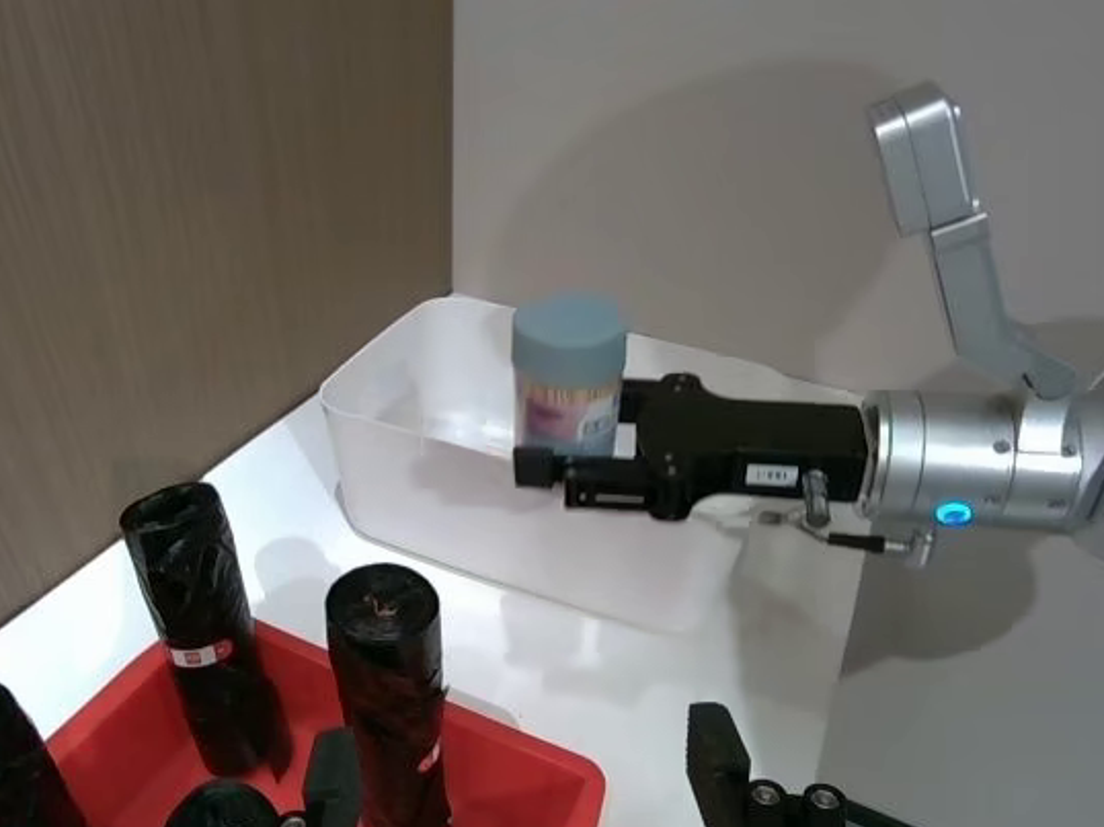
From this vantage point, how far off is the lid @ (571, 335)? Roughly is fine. 13 in or so.
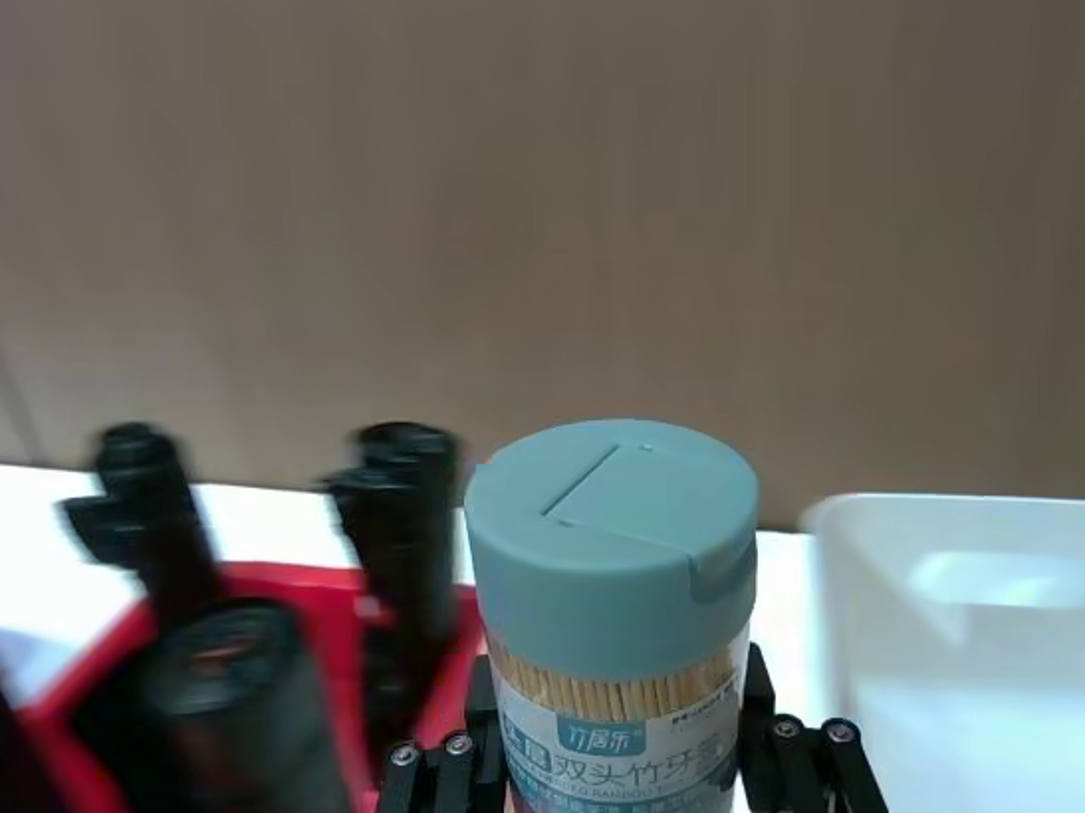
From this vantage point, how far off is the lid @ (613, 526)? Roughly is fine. 4 in or so.
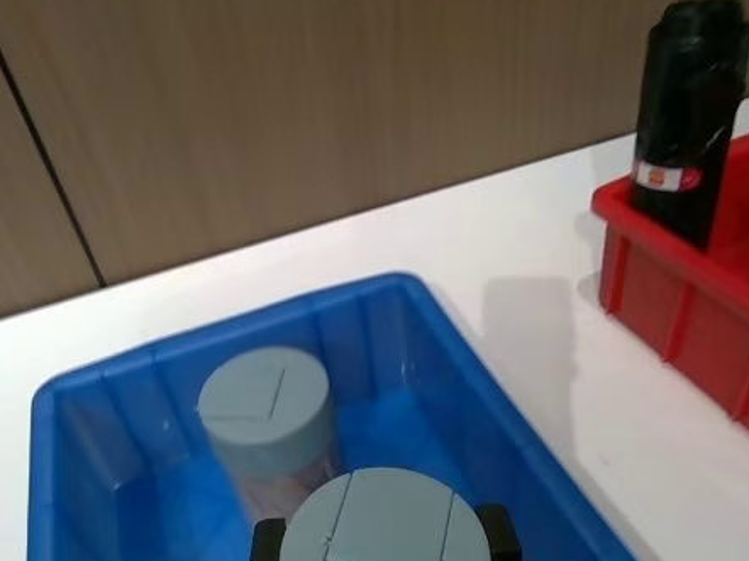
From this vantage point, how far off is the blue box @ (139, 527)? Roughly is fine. 12 in or so.
